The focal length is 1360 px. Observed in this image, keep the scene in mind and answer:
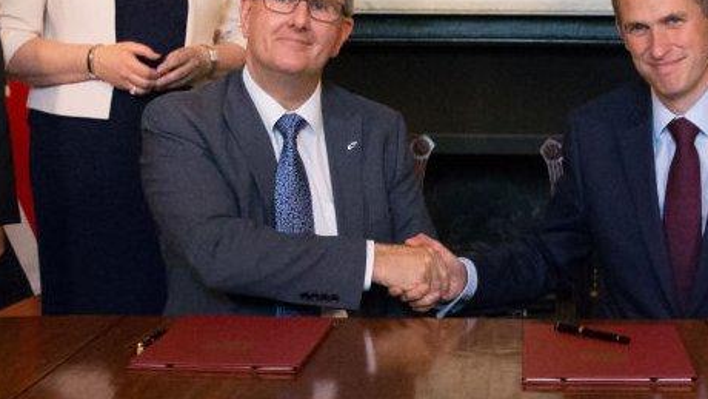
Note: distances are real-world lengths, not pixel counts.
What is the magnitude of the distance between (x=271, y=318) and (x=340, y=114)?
0.50m

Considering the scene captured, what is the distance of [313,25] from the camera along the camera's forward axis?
7.66 ft

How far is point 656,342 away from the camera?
6.15 ft

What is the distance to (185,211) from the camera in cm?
227

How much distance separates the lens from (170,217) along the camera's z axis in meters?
2.29

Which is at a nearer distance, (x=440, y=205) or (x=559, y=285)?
(x=559, y=285)

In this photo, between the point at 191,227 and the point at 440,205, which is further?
the point at 440,205

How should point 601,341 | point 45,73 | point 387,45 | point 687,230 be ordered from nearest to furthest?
1. point 601,341
2. point 687,230
3. point 45,73
4. point 387,45

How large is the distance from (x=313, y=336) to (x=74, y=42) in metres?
1.36

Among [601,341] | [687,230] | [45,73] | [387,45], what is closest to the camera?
[601,341]

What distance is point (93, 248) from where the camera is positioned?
9.91 feet

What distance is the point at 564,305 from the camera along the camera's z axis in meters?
2.85

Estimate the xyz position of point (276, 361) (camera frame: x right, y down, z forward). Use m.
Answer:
(-0.10, 0.21, 1.80)

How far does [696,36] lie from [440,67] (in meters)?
2.09

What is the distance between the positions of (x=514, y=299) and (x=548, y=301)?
896 millimetres

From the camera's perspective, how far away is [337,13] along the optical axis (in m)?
2.37

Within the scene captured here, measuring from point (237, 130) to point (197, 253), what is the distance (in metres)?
0.25

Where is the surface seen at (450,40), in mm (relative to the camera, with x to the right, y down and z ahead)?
(295, -487, 4147)

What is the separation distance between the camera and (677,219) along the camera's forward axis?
88.4 inches

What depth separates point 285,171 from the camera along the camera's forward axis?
2.36m

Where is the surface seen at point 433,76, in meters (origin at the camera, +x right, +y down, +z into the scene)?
(0.25, -0.39, 4.32)

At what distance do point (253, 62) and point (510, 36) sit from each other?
1883 mm

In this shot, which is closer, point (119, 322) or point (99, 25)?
point (119, 322)
